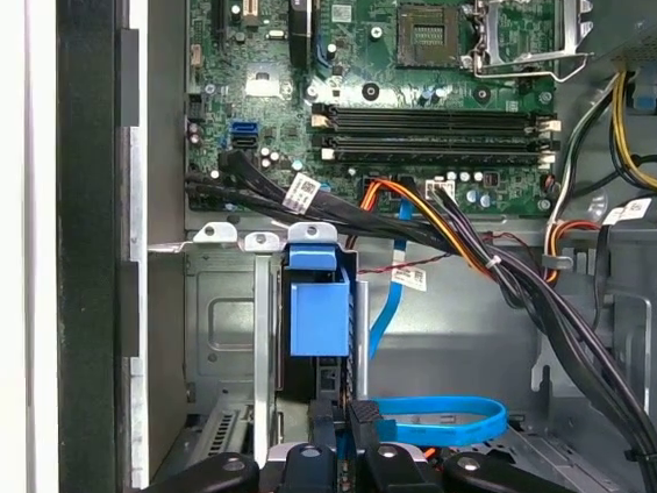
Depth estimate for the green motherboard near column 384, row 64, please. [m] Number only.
0.306

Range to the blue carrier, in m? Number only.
0.166

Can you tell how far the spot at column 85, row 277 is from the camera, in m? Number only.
0.143

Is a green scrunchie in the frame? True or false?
False

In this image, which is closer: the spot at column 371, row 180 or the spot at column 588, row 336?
spot at column 588, row 336

